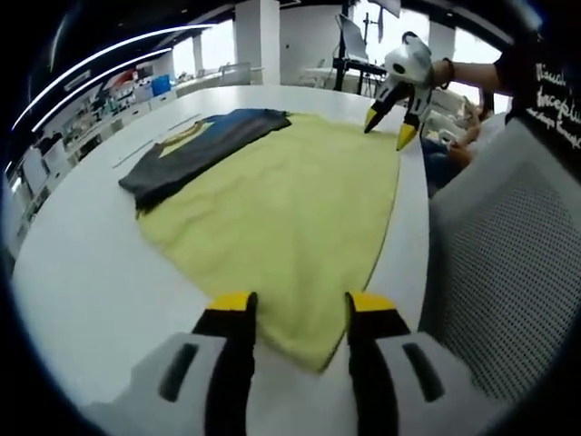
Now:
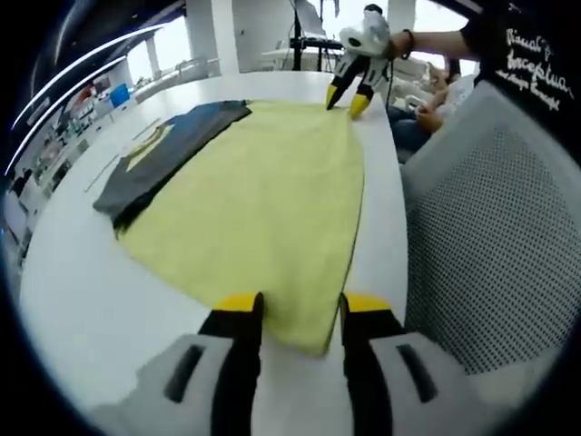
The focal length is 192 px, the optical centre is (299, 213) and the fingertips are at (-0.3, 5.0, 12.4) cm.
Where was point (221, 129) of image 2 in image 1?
[260, 135]
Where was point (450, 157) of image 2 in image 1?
[478, 192]
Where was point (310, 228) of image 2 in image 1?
[335, 241]
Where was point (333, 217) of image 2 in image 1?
[359, 235]
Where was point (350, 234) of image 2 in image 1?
[373, 253]
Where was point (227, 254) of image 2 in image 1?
[246, 253]
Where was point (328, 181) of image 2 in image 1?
[358, 200]
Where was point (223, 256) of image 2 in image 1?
[242, 255]
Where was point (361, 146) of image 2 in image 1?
[395, 172]
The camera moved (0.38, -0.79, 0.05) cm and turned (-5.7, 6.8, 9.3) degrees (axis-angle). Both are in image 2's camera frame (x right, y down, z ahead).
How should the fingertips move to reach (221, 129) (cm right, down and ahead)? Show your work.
Match in image 1: (260, 135)
Lens distortion: too large to triangulate
Depth ~ 27.4 cm
Right of the camera ~ -12.6 cm
Down from the camera ~ -13.7 cm
From the fingertips = (right, down, depth) - fingertips = (-12.6, -13.7, 27.4) - (-0.3, 5.0, 12.4) = (-12.3, -18.7, 15.0) cm
Between the fingers? no
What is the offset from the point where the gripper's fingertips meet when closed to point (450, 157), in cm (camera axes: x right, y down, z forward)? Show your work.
Match in image 1: (478, 192)
Lens distortion: too large to triangulate
Depth ~ 14.5 cm
Right of the camera ~ 15.6 cm
Down from the camera ~ -5.7 cm
From the fingertips = (right, down, depth) - fingertips = (15.6, -5.7, 14.5) - (-0.3, 5.0, 12.4) = (15.9, -10.7, 2.1) cm
Between the fingers? no
